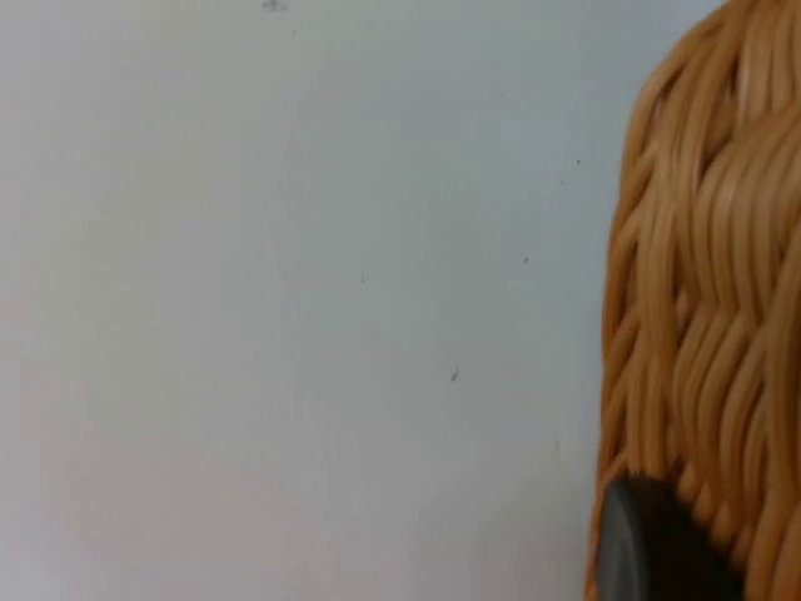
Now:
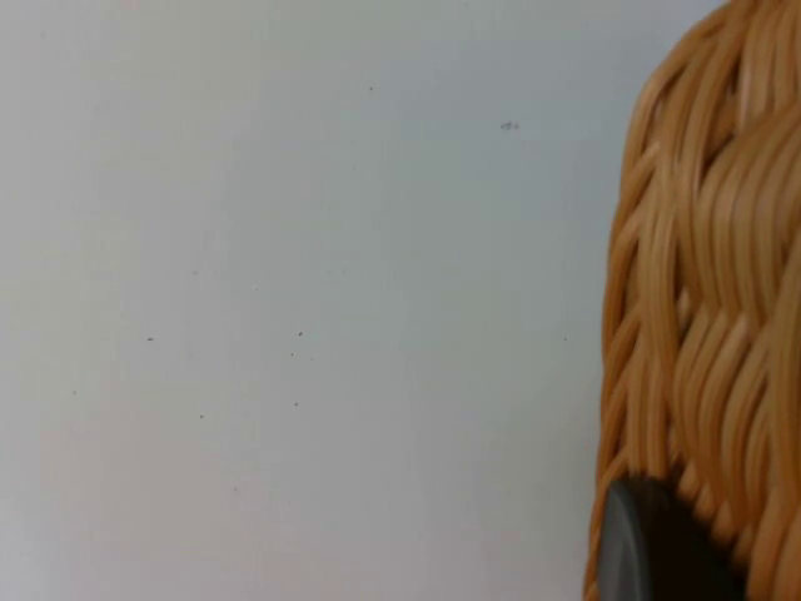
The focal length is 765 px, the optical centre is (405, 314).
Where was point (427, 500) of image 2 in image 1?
[159, 493]
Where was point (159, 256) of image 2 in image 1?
out of view
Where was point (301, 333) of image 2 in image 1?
out of view
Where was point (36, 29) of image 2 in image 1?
out of view
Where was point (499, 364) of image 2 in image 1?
[265, 315]
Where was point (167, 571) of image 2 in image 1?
out of view
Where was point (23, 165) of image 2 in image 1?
out of view
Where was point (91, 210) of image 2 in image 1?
out of view
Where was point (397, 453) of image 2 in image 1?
[112, 429]
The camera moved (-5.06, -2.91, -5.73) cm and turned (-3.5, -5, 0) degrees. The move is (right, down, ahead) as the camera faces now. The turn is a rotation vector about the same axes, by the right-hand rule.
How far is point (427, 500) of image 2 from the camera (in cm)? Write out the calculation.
Same point in image 1: (159, 493)
Lens distortion: small
Without the rotation = (159, 493) rotated by (3.5, 5, 0) degrees = (233, 441)
Parallax in x = 233 - 427 = -194 px
Pixels from centre = 233 - 405 = -172 px
Depth = (focal length * move right - pixels from centre * move ahead) / parallax = (765 * (-5.06) - (-172) * (-5.73)) / (-194) = (-3870.9 - 985.56) / (-194) = -4856.46 / (-194) = 25.0 cm
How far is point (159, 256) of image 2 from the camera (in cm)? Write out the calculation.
Same point in image 1: out of view, so can't triangulate
Depth by eye ~ 21.5 cm
